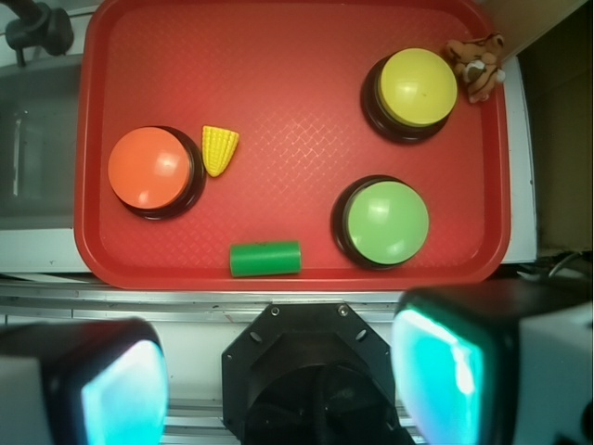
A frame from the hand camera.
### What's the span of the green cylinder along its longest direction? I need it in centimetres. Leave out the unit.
6.3

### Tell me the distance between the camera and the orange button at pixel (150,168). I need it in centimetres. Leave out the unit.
26.0

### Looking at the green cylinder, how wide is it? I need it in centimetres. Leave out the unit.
2.9

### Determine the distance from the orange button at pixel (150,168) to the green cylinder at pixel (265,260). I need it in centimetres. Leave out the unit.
12.7

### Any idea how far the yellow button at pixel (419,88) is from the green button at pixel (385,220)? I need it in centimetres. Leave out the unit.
12.1

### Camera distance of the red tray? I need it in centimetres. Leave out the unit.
30.5

